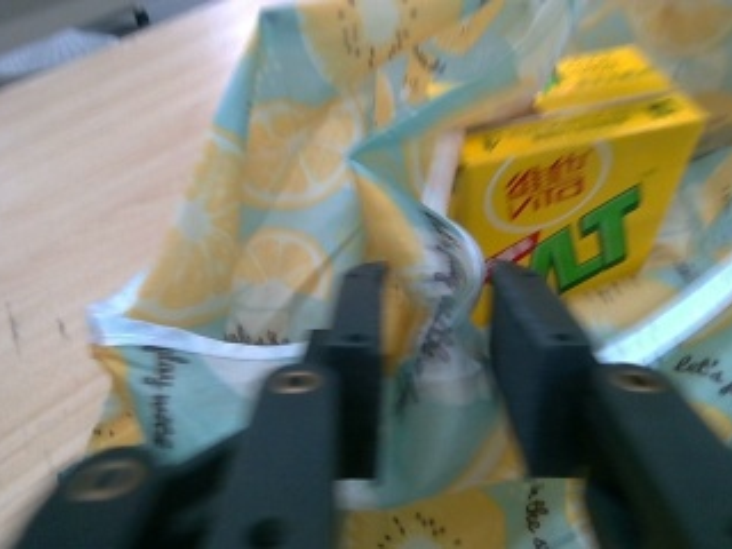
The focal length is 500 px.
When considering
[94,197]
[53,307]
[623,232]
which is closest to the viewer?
[623,232]

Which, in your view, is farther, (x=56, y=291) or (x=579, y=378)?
(x=56, y=291)

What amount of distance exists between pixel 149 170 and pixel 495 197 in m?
0.266

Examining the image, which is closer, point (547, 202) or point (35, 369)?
point (547, 202)

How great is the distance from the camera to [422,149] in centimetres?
11.7

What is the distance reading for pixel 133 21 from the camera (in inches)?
73.44

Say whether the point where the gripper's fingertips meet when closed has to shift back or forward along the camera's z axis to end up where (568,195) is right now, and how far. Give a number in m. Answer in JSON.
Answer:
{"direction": "forward", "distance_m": 0.022}

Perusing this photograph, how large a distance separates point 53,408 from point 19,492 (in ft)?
0.116

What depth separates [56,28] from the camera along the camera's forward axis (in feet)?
4.071

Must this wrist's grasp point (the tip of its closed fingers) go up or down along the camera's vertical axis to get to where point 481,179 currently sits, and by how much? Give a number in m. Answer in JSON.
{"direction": "up", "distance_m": 0.032}

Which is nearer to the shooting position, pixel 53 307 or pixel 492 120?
pixel 492 120

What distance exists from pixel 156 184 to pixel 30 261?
0.082m

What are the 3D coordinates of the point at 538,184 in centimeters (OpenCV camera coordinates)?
(4.6, -2.4, 13.0)

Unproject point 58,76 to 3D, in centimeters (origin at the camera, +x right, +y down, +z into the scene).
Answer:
(-26.4, -17.1, 43.6)

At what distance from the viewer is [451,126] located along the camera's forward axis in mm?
127

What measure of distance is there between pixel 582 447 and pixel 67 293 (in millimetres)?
272

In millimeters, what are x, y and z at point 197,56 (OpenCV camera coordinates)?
(-141, -184, 422)

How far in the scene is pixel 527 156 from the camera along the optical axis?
4.81 inches

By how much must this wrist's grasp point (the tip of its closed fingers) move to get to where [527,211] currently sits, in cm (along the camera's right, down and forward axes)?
(3.1, -2.5, 2.4)

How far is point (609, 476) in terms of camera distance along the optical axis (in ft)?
0.194

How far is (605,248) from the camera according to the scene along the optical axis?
0.510ft

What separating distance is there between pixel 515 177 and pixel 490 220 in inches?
0.59

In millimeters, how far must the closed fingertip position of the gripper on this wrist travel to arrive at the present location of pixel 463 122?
50

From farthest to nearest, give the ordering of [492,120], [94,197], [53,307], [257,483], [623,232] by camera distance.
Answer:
[94,197], [53,307], [623,232], [492,120], [257,483]

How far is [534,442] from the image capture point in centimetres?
7.3

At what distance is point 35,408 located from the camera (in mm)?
223
